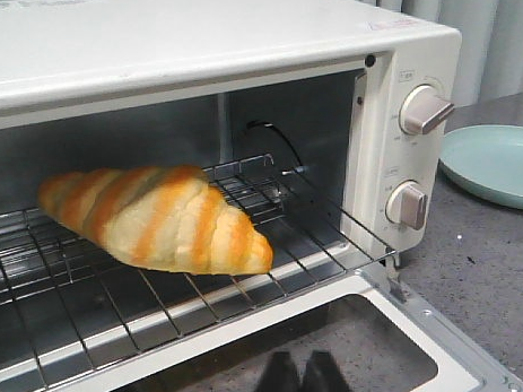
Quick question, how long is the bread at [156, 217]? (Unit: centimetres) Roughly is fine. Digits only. 14
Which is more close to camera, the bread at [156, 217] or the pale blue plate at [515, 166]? bread
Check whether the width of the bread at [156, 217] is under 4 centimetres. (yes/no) No.
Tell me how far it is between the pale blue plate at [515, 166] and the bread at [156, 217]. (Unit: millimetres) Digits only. 475
